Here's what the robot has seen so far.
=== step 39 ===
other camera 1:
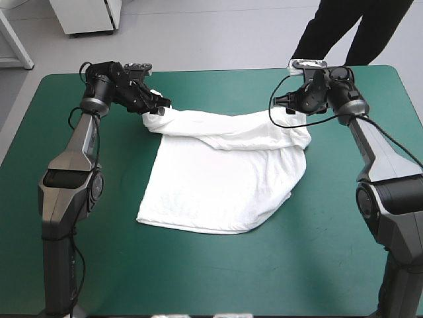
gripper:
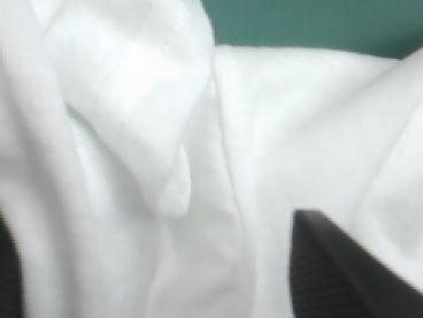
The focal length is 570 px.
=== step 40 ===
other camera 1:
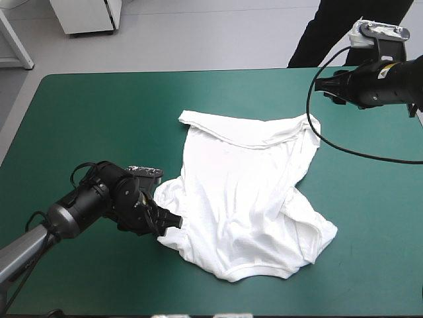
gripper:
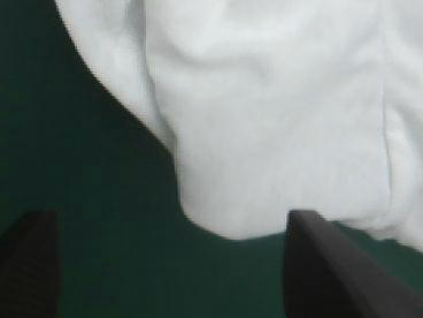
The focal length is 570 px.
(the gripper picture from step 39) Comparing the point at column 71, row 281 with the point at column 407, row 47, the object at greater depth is the point at column 407, row 47.
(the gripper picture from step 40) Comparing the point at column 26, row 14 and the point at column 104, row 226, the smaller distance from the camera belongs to the point at column 26, row 14.
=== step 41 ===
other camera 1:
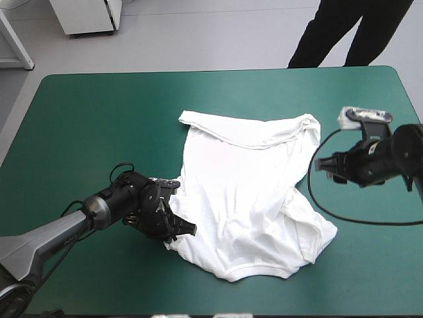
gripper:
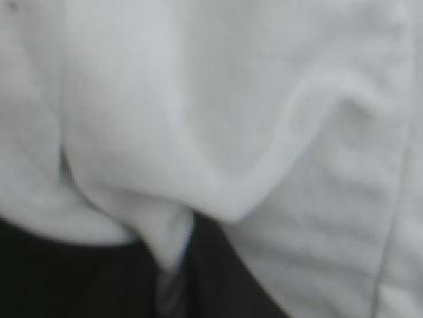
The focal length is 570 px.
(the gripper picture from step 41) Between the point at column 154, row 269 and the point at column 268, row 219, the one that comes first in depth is the point at column 154, row 269.
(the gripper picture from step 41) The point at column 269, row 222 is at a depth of 5 inches.
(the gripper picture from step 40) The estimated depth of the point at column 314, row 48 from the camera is 7 inches.
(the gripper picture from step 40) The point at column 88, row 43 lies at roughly 7 inches from the camera.
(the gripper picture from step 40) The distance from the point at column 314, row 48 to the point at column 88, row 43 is 3 inches.
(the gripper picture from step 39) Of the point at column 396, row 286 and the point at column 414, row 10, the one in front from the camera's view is the point at column 396, row 286.
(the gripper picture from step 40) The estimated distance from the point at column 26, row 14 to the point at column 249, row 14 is 3 inches.
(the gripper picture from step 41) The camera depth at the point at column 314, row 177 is 5 inches.
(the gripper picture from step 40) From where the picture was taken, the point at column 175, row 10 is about 7 inches away.
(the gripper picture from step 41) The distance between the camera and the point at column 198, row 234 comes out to 4 inches.
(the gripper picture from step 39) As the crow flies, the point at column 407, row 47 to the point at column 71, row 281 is 6 inches.
